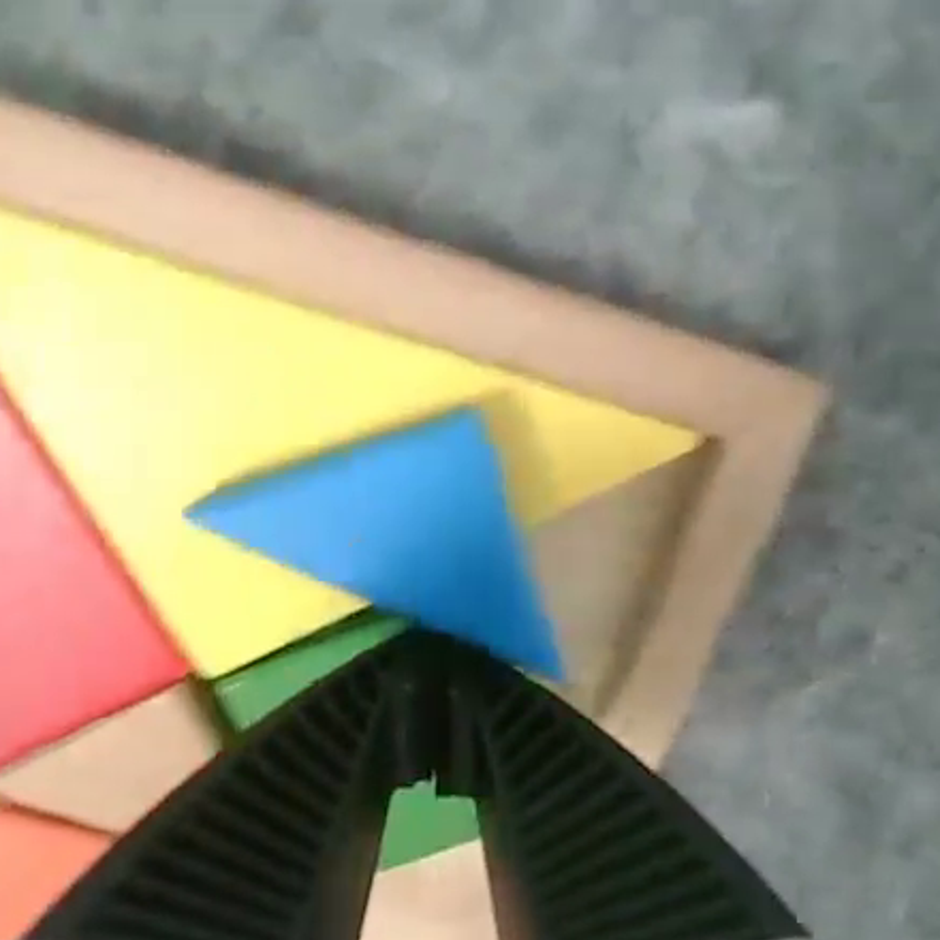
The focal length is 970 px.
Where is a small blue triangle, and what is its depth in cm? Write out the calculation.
Location: (387, 522)
Edges: (370, 602), (449, 411)
Size in the image = sqrt((449 - 370)^2 + (602 - 411)^2) = 207 px
Physical size ≈ 2.6 cm
Distance = focal length * physical size / size in the image = 970 * 2.6 / 207 = 12.2 cm
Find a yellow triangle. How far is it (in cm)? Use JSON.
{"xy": [167, 362], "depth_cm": 11.2}
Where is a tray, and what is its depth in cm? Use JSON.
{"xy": [629, 567], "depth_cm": 12.3}
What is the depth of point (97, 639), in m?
0.123
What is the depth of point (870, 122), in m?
0.114
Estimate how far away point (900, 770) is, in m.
0.143
